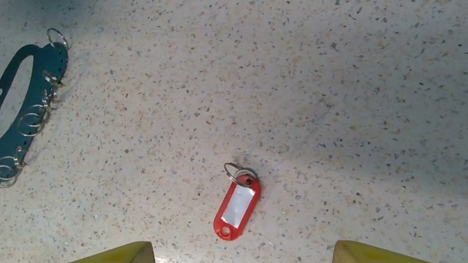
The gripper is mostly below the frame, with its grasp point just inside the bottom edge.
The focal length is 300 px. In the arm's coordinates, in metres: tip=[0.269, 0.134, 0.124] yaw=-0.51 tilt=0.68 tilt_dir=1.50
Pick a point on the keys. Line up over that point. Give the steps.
Keys: at (237, 208)
Where the gripper would land: (298, 220)
Error right in the image: about -0.042 m
Error up in the image: about 0.009 m
Image right, in the arm's axes = (cos(yaw), sin(yaw)) = (cos(-0.51), sin(-0.51)) = (0.873, -0.488)
Image up, in the arm's axes = (-sin(yaw), cos(yaw)) = (0.488, 0.873)
Move = error right * image right + error up * image up = -0.042 * (0.873, -0.488) + 0.009 * (0.488, 0.873) = (-0.032, 0.028) m
New position = tip + move = (0.269, 0.134) + (-0.032, 0.028) = (0.237, 0.162) m
Distance to move = sqrt((-0.032)^2 + 0.028^2) = 0.043 m
Lined up to begin with (within 0.02 m)? 0.043 >= 0.02, so no
